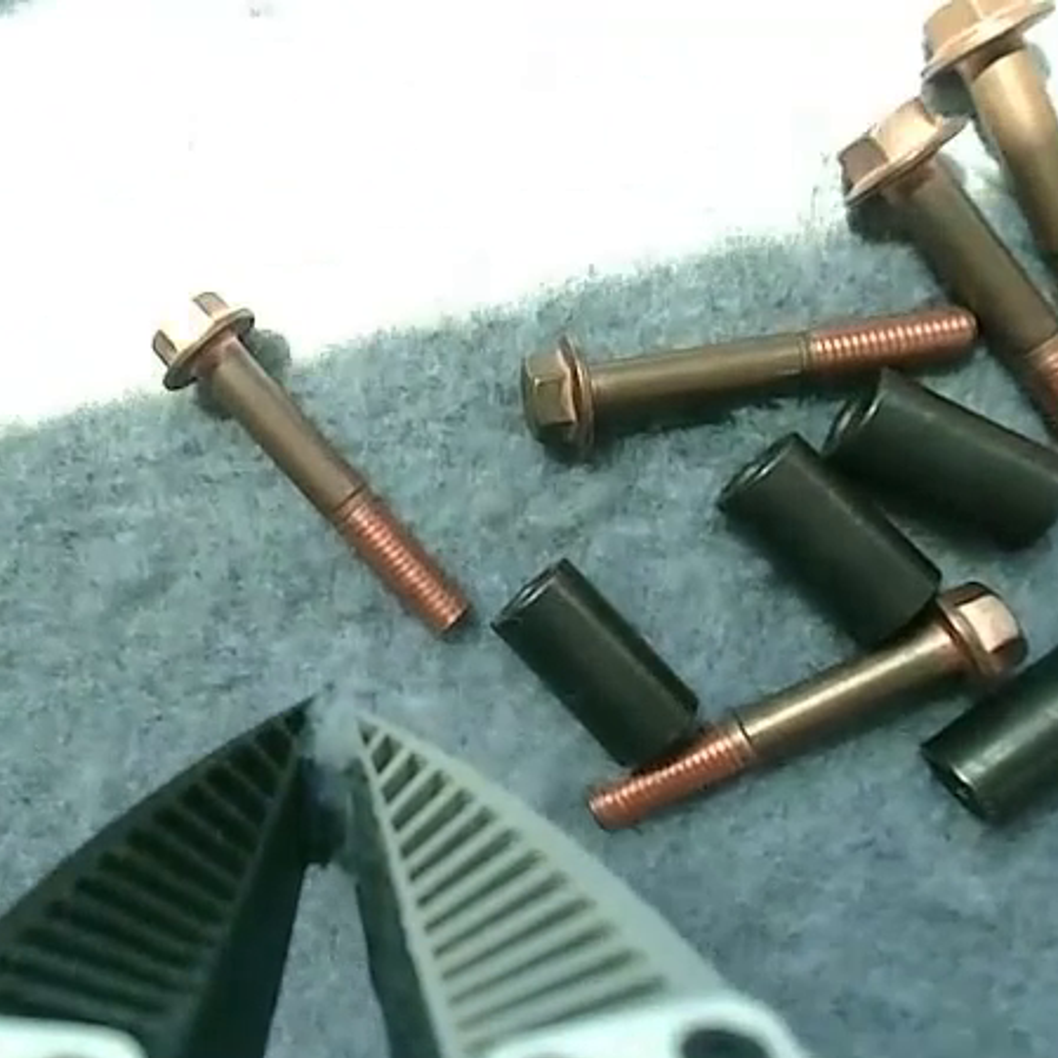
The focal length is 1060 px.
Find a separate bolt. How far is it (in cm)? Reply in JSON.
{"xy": [307, 488], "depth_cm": 19.0}
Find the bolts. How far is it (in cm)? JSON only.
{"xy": [743, 373], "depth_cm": 18.1}
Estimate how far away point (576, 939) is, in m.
0.09
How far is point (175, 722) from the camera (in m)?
0.20
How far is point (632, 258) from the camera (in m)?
0.19
